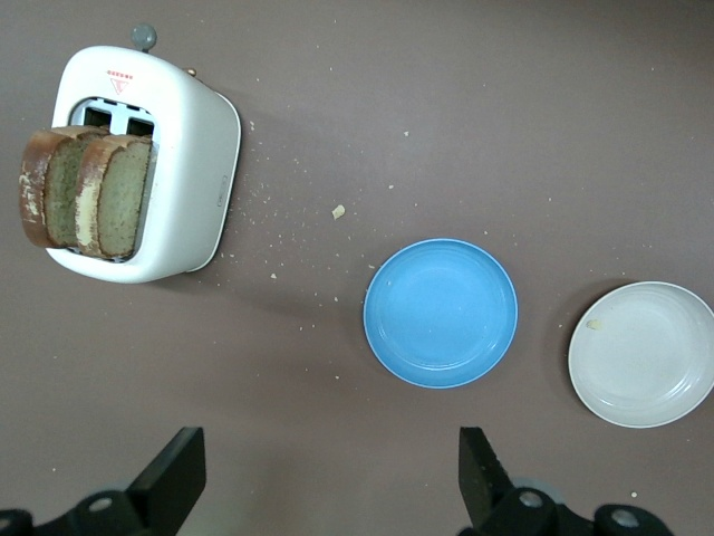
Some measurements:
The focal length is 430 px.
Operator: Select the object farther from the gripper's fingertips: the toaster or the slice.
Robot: the toaster
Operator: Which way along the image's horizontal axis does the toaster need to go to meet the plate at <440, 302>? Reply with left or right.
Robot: right
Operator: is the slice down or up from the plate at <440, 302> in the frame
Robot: up
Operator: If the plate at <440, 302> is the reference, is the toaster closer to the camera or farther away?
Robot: closer
